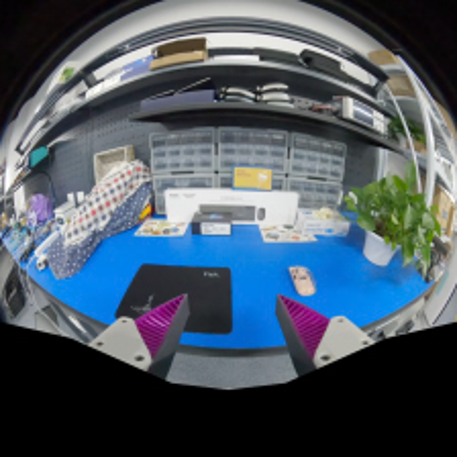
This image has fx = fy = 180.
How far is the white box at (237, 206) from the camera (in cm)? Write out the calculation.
True size ≈ 53.7 cm
Edges: (165, 204), (296, 208)
Size in the image = sqrt((296 - 165)^2 + (208 - 204)^2) = 131 px
Depth = focal length * true size / size in the image = 180 * 53.7 / 131 = 73.8 cm
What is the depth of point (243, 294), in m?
0.39
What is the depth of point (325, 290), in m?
0.39
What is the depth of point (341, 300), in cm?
34.8
